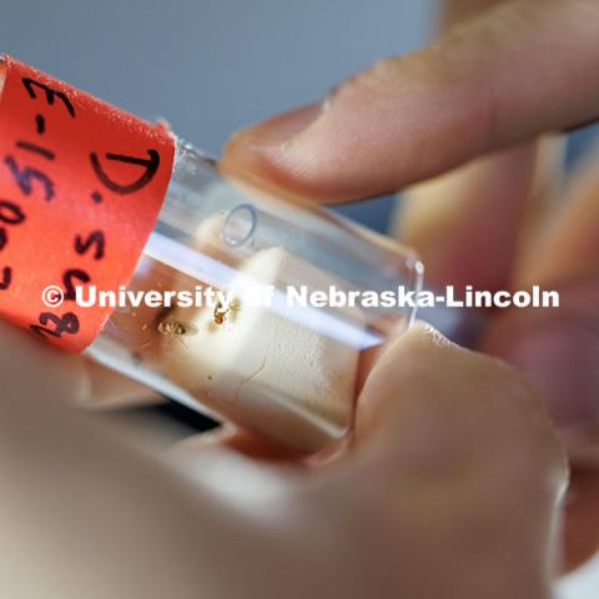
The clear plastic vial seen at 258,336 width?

2.9cm.

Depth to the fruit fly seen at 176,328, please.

17.0cm.

